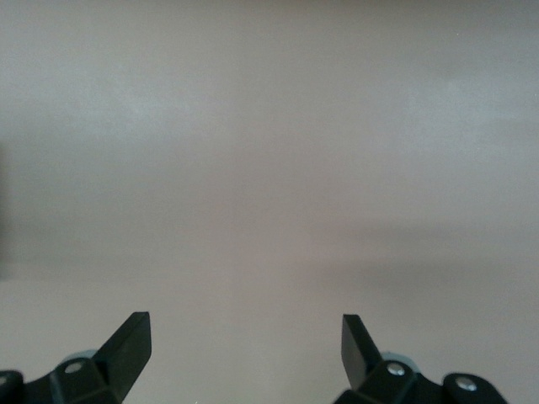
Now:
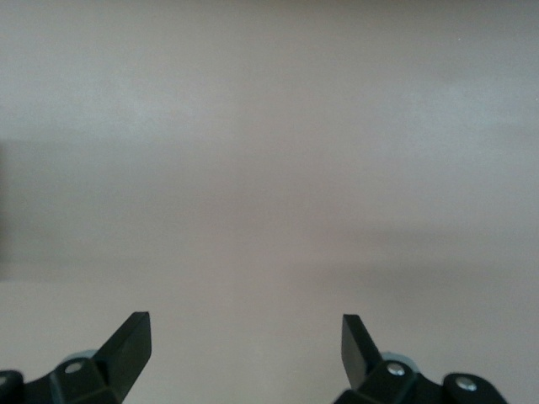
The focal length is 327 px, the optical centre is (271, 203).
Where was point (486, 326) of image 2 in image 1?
[485, 322]
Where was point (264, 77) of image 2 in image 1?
[261, 74]
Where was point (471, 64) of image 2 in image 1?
[469, 59]
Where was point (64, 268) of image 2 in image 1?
[62, 267]
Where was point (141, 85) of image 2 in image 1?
[137, 82]
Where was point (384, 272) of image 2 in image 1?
[383, 268]
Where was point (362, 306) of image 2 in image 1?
[362, 305]
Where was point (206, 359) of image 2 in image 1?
[205, 357]
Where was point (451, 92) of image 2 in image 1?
[450, 87]
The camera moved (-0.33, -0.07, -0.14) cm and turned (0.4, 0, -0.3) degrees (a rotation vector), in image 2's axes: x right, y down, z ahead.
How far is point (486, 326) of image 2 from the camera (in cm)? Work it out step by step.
In image 1: (485, 322)
Lens distortion: small
With the camera's turn undone = (485, 322) rotated by (-0.4, 0, 0.3) degrees = (485, 326)
Parallax in x = 485 - 486 = -1 px, too small to triangulate
Depth ≈ 61.3 cm
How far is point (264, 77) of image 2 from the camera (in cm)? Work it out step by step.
In image 1: (261, 74)
Lens distortion: small
With the camera's turn undone = (261, 74) rotated by (-0.4, 0, 0.3) degrees = (262, 77)
Parallax in x = 262 - 264 = -2 px, too small to triangulate
Depth ≈ 54.1 cm
